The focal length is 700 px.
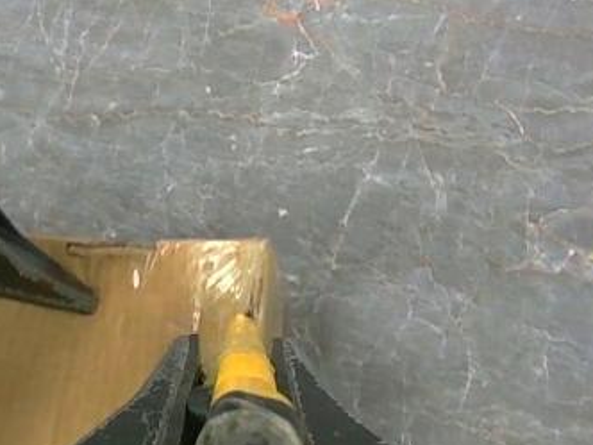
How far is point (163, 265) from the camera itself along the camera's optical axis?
0.199m

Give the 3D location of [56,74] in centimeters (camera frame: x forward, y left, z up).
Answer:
(29.2, 10.2, 6.3)

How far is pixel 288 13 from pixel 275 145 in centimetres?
6.3

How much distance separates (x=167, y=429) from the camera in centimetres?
10.0

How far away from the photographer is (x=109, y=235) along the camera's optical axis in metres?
0.259

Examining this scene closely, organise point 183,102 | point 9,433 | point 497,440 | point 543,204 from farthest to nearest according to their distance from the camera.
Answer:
point 183,102, point 543,204, point 497,440, point 9,433

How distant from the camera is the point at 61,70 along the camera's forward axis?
0.958ft

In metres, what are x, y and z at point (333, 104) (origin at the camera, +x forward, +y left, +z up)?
(0.275, -0.014, 0.045)

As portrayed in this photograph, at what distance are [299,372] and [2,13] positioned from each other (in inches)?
9.96

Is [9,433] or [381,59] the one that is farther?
[381,59]

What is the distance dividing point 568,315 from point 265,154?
0.121 m

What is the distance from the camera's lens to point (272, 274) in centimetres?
20.7

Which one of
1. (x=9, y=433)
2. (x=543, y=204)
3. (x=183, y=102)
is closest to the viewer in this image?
(x=9, y=433)

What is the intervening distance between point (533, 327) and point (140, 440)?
0.173 meters

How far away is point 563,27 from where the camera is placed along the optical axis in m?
0.282

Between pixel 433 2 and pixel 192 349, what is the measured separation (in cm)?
19.9

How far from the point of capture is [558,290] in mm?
240

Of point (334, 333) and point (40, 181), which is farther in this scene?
point (40, 181)

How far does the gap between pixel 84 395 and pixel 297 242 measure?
9.7cm

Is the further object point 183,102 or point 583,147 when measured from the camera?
point 183,102

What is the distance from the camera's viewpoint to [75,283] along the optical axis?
7.57 inches

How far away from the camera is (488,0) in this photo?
0.290 m

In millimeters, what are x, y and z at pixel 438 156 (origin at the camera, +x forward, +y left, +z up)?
(263, -52, 24)
